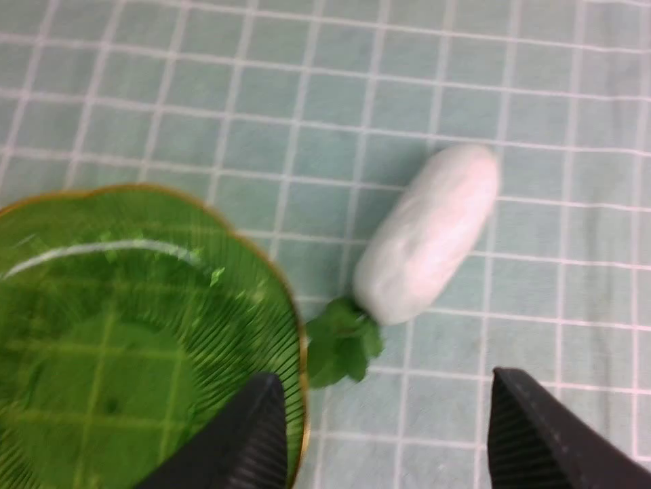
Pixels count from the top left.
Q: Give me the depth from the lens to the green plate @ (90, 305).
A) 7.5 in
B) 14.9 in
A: B
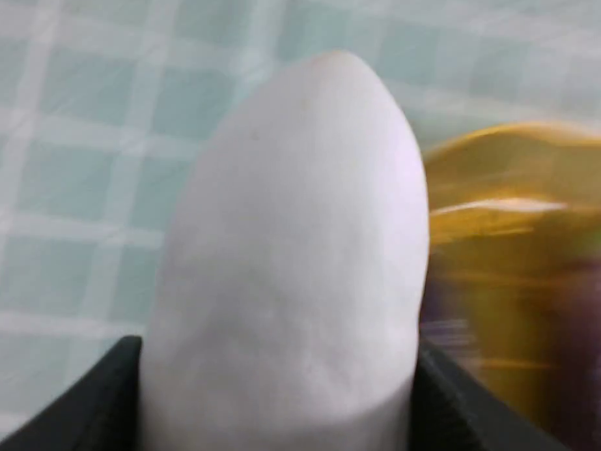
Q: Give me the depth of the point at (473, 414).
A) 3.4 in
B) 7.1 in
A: A
